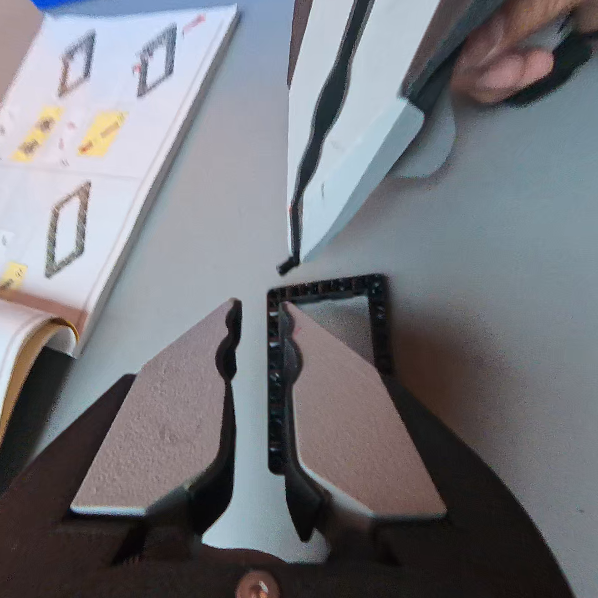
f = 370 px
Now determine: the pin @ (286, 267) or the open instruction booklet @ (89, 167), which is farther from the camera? open instruction booklet
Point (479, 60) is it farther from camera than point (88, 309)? No
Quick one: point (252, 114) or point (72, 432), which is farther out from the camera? point (252, 114)
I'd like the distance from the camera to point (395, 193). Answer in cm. 20.3
